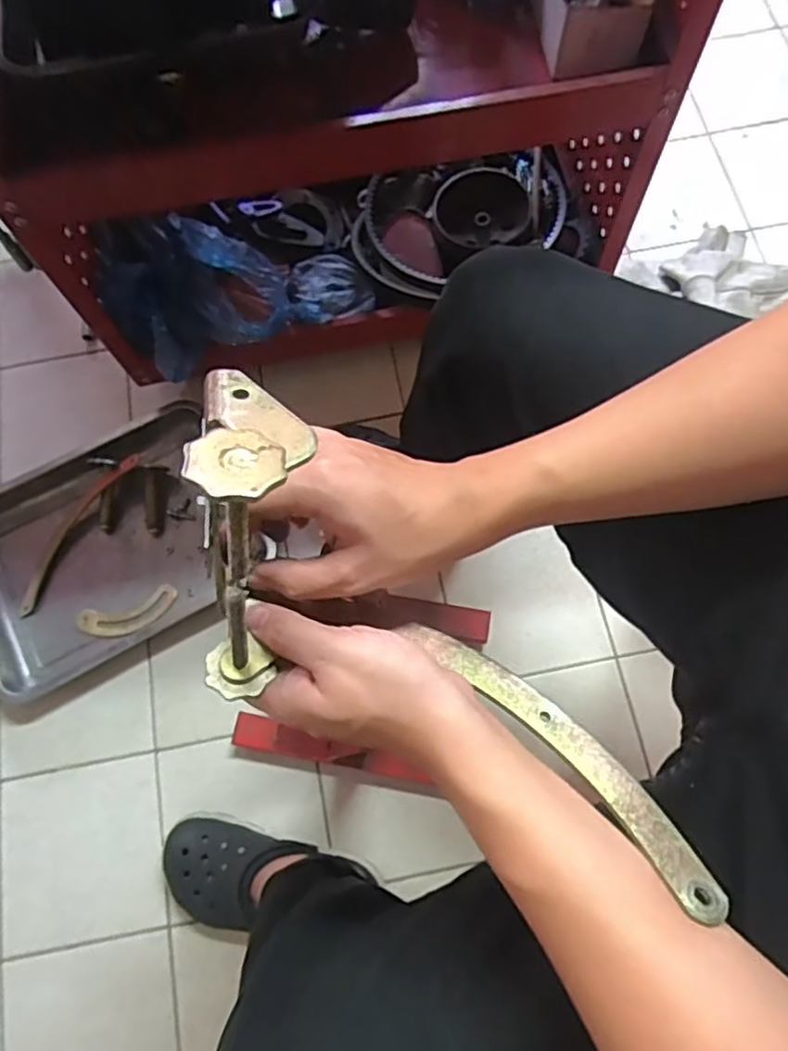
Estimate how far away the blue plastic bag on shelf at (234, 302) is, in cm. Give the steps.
Edges: (100, 297), (375, 297)
True size ≈ 35.0 cm
Size in the image = 375 − 100 = 275 px
Focal length ≈ 660 px
Depth = focal length × true size / size in the image = 660 × 35.0 / 275 = 84.0 cm
